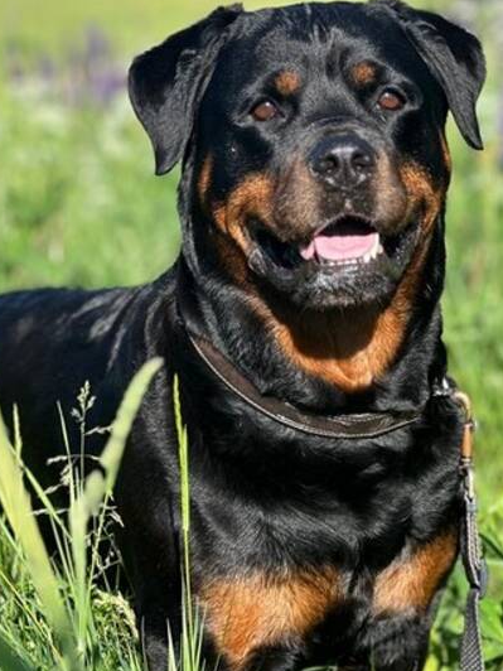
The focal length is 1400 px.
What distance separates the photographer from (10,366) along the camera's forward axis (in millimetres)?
3652

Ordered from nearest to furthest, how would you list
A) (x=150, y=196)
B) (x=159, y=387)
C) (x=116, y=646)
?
1. (x=116, y=646)
2. (x=159, y=387)
3. (x=150, y=196)

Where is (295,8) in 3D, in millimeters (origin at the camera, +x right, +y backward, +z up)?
(101, -3210, 755)

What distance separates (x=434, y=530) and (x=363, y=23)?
1149mm

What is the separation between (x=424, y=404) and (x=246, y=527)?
0.53 meters

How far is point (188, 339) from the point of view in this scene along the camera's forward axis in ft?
9.95

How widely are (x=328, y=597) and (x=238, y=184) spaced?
2.88 feet

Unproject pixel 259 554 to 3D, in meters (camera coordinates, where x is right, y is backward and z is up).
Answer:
(0.02, -2.76, -0.43)

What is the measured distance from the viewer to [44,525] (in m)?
3.36

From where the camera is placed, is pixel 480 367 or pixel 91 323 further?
pixel 480 367

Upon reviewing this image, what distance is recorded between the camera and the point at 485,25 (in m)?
8.12

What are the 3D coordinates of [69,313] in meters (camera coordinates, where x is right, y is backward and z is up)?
(-0.47, -3.66, 0.06)

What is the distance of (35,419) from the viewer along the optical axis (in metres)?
3.42

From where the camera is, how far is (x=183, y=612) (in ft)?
8.46

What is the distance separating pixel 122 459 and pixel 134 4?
107ft

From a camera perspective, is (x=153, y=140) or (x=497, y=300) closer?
(x=153, y=140)

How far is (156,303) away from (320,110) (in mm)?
582

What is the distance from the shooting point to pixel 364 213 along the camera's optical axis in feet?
9.41

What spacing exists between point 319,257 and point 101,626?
0.90 metres

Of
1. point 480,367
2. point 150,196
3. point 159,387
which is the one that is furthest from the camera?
point 150,196

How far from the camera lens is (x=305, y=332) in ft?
10.1

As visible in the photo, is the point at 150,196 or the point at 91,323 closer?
the point at 91,323

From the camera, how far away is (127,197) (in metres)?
7.20
